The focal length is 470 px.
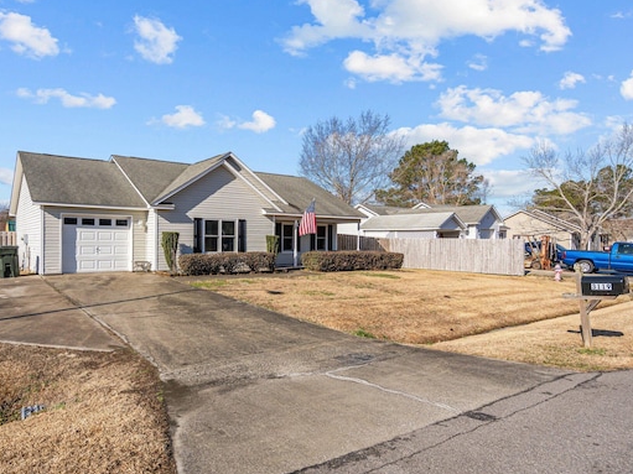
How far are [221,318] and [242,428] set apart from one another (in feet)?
18.8

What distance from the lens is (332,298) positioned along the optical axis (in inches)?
527

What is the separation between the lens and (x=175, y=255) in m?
18.4

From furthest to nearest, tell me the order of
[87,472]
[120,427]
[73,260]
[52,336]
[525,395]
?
[73,260], [52,336], [525,395], [120,427], [87,472]

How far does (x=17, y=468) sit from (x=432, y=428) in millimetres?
3593

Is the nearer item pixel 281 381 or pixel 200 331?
pixel 281 381

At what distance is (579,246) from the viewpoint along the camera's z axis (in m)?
44.2

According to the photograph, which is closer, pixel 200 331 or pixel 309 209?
pixel 200 331

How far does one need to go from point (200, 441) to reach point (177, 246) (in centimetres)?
1552

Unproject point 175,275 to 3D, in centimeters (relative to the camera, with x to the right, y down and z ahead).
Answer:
(-541, 147, 1757)

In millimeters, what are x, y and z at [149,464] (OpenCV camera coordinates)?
(-1321, 1800, 3600)

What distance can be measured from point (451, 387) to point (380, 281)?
12730 millimetres

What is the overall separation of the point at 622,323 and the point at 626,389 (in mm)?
5672

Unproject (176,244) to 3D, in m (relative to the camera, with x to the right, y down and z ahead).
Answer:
(-5.67, 0.30, 18.58)

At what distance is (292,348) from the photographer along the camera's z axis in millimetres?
7893

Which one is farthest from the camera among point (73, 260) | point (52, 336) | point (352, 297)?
point (73, 260)

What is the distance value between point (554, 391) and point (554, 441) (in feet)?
5.53

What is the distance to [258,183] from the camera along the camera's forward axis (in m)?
22.6

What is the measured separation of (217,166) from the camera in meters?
20.3

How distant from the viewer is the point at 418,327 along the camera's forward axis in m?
10.4

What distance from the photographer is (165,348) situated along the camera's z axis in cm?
740

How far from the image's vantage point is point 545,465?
152 inches

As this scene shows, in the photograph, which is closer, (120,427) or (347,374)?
(120,427)
